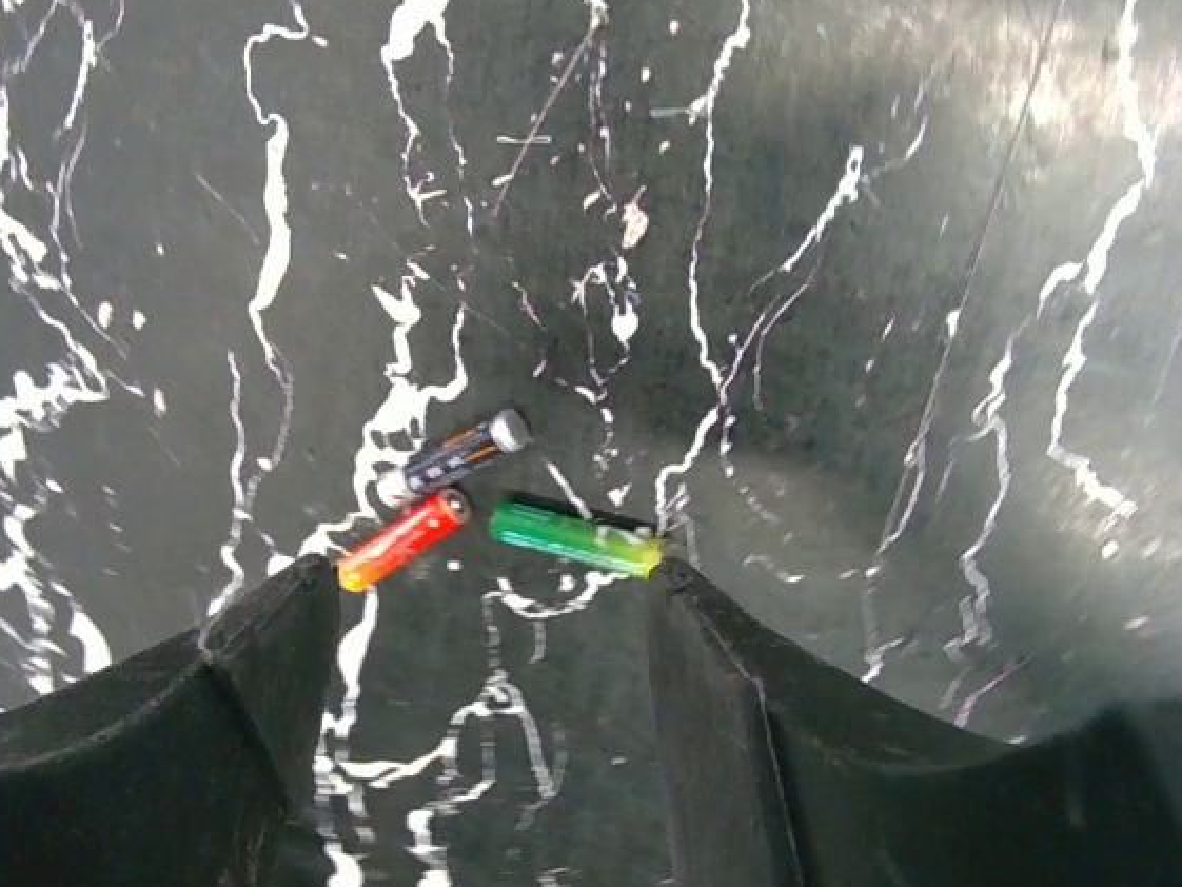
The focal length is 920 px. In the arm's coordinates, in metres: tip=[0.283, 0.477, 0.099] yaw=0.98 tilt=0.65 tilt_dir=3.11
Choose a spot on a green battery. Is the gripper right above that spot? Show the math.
Green battery: pixel (527, 525)
Spot straight below the gripper: (619, 443)
Gap right in the picture ≈ -0.020 m
Gap up in the picture ≈ -0.021 m
Picture right, in the arm's axes = (cos(yaw), sin(yaw)) = (cos(0.98), sin(0.98)) = (0.557, 0.830)
Picture up, in the arm's axes = (-sin(yaw), cos(yaw)) = (-0.830, 0.557)
Move = gap right · picture right + gap up · picture up = -0.020 · (0.557, 0.830) + (-0.021) · (-0.830, 0.557) = (0.006, -0.028) m
Target = tip + move = (0.283, 0.477) + (0.006, -0.028) = (0.289, 0.449) m
Distance to move = √(0.006² + (-0.028)²) = 0.029 m
Lined up (within 0.02 m)? 0.029 ≥ 0.02, so no
